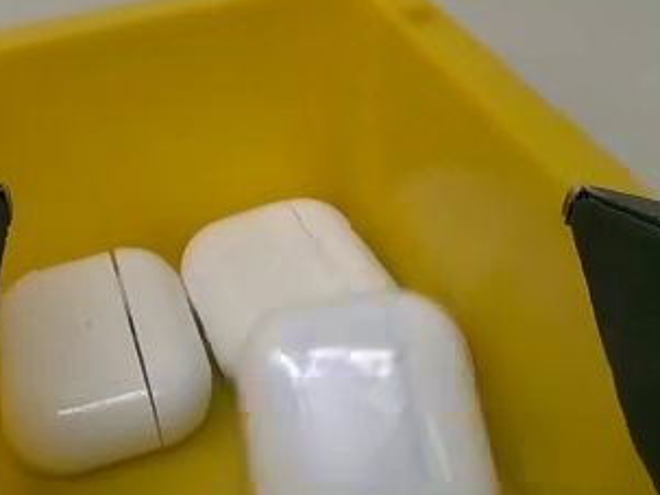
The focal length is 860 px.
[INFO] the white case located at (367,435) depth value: 16.0 centimetres
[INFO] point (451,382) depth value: 16.8 centimetres
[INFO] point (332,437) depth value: 16.0 centimetres
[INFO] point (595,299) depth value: 10.5 centimetres
